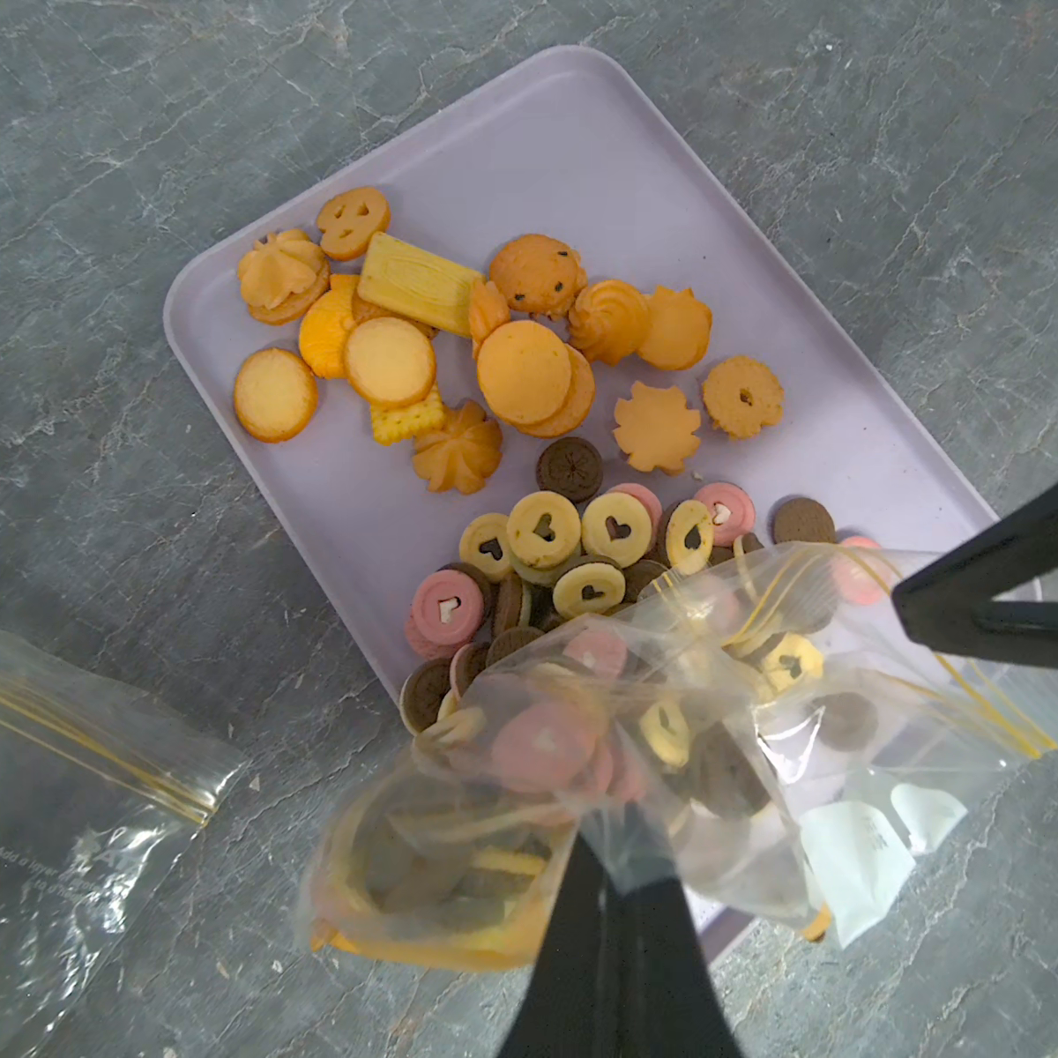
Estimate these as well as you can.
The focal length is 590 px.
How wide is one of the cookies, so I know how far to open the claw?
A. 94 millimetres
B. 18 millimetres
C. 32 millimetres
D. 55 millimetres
C.
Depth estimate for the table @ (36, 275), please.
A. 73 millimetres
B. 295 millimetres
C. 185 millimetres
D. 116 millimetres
B.
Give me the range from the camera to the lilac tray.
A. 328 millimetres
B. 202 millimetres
A.
